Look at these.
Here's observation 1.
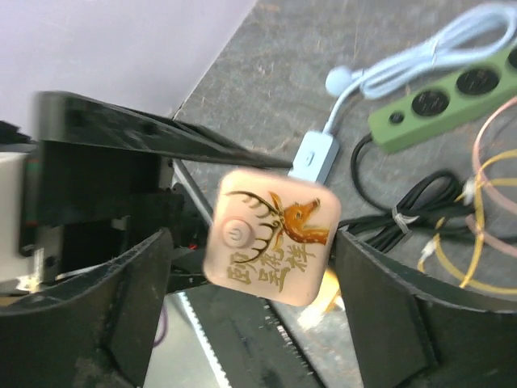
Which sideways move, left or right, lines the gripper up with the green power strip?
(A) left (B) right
(B)
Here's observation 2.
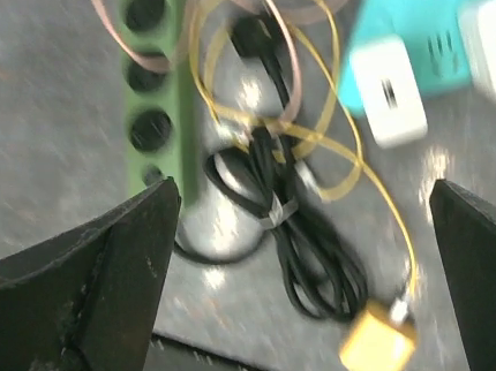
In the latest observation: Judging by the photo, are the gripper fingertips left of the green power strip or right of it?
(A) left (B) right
(B)
